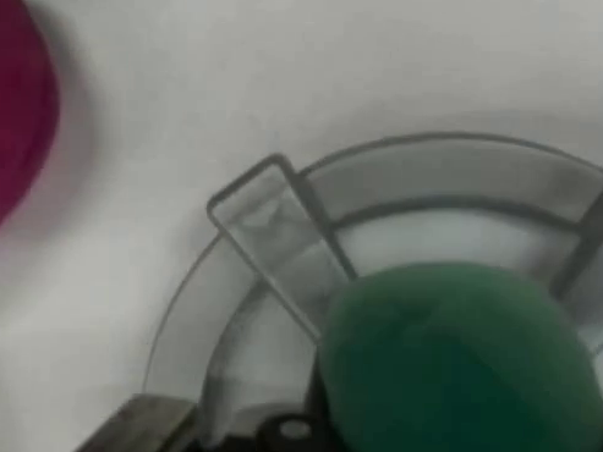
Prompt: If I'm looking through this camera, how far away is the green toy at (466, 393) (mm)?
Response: 131 millimeters.

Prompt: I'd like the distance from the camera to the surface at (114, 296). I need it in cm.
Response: 20.1 centimeters.

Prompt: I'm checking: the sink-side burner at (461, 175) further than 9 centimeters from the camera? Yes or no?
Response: Yes.

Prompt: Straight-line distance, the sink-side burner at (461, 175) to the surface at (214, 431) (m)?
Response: 0.077 meters.

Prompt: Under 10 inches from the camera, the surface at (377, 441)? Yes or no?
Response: Yes.

